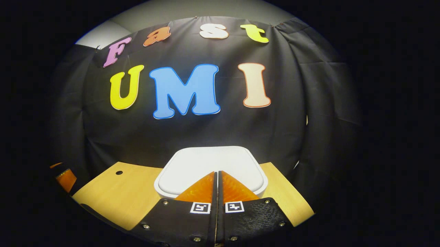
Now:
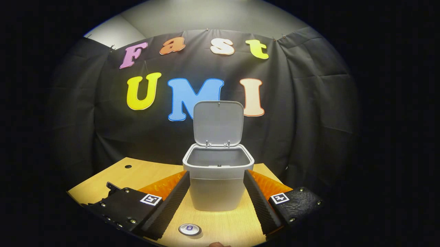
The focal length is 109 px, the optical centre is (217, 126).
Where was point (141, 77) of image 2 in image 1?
[123, 73]
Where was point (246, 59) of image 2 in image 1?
[243, 42]
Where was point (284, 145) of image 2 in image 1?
[293, 141]
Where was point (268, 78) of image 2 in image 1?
[271, 63]
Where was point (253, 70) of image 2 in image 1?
[253, 54]
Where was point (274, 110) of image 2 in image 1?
[281, 99]
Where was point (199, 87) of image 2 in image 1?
[188, 76]
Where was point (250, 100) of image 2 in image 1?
[253, 88]
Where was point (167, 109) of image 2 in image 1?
[151, 106]
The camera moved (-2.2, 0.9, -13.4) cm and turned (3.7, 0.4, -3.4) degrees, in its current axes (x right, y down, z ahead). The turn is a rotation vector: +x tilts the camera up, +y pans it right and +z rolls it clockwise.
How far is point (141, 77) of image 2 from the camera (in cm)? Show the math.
Match in image 1: (123, 73)
Lens distortion: too large to triangulate
Estimated depth ≈ 56.7 cm
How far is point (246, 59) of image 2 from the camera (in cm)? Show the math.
Match in image 1: (243, 42)
Lens distortion: too large to triangulate
Estimated depth ≈ 62.0 cm
